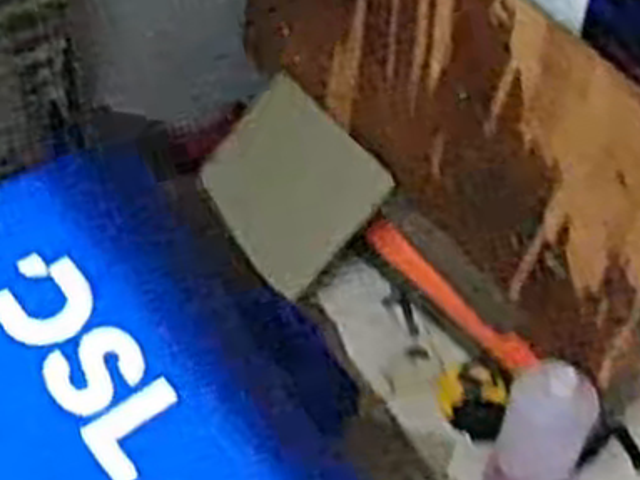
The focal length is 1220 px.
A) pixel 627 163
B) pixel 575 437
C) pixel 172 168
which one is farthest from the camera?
pixel 172 168

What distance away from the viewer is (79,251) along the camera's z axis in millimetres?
1145

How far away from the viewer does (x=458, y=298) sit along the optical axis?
1.33 metres

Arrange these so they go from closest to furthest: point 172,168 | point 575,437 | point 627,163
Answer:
point 627,163, point 575,437, point 172,168

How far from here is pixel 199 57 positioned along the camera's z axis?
4.331ft

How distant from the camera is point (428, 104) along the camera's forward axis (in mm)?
1227

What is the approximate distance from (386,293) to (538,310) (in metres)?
0.27

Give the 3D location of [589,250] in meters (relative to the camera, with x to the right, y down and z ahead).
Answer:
(0.245, 0.009, 1.119)

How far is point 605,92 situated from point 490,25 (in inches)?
5.38

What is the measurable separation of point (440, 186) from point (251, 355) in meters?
0.27

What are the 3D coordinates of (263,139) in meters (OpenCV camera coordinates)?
(-0.065, -0.115, 1.390)

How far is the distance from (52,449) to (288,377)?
327 mm

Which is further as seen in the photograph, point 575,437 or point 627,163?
point 575,437

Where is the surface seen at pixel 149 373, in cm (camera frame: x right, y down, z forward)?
(-15.1, 11.9, 107.6)

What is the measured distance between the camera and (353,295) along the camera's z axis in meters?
1.45

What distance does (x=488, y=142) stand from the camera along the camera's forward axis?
117.6cm

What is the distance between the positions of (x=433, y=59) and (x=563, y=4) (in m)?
0.20

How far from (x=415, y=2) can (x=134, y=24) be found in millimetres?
284

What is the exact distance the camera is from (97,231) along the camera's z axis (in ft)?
3.81

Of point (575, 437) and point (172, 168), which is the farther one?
point (172, 168)

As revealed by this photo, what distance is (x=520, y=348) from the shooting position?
1.29 meters

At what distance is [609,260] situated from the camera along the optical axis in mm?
1103

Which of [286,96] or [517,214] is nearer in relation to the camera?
[517,214]
